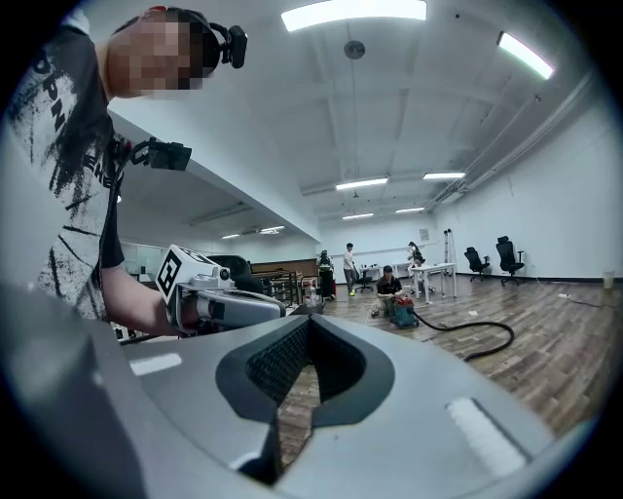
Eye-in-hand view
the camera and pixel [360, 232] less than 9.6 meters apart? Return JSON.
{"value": true}
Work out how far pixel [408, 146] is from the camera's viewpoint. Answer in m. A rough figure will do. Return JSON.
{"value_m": 2.8}
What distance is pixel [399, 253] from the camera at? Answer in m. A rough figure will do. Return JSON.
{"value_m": 5.5}
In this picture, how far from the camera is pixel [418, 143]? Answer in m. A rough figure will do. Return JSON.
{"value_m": 2.7}
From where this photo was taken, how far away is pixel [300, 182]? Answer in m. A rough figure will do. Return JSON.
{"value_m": 4.4}
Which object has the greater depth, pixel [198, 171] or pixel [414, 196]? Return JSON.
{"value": "pixel [414, 196]"}
